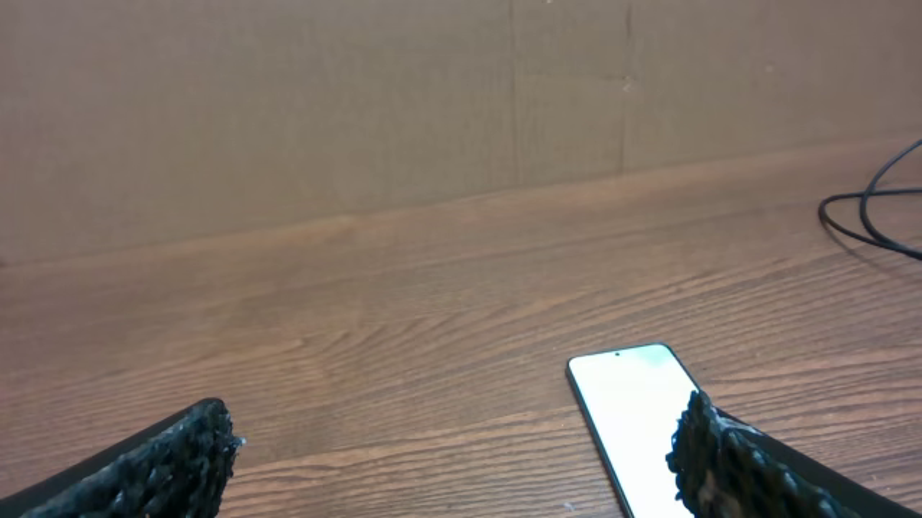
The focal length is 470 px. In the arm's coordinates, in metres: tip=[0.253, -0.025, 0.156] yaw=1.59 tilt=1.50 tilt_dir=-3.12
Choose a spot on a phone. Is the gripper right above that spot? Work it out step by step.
Phone: at (636, 386)
Where the gripper would land: below the image
Gap right in the image ≈ 0.101 m
Gap up in the image ≈ 0.159 m
Image right, in the arm's axes = (cos(yaw), sin(yaw)) = (cos(1.59), sin(1.59)) = (-0.019, 1.000)
Image up, in the arm's axes = (-sin(yaw), cos(yaw)) = (-1.000, -0.019)
Move = gap right * image right + gap up * image up = 0.101 * (-0.019, 1.000) + 0.159 * (-1.000, -0.019) = (-0.161, 0.098) m
Target = tip + move = (0.253, -0.025) + (-0.161, 0.098) = (0.092, 0.073) m
Distance to move = sqrt((-0.161)^2 + 0.098^2) = 0.188 m
Lined up (within 0.02 m)? 0.188 >= 0.02, so no
